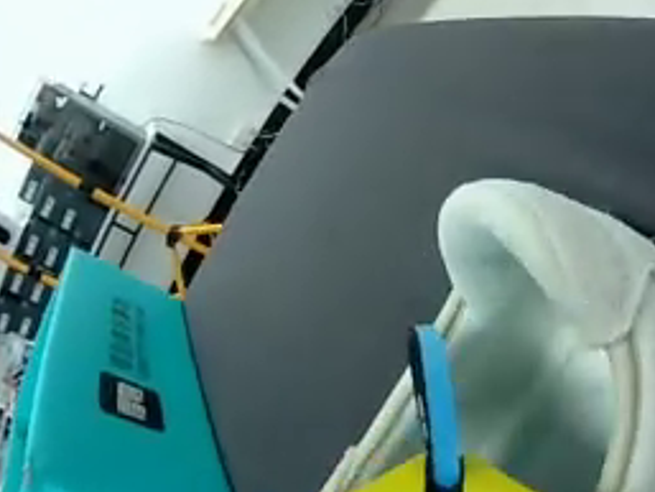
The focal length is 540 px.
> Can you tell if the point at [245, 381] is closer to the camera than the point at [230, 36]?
Yes
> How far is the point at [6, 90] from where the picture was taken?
About 8.3 ft
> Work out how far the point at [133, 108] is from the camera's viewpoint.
About 9.3 ft
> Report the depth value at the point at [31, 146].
About 7.8 ft
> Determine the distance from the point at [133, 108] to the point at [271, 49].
About 2.8 ft
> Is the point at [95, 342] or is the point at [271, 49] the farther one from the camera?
The point at [271, 49]
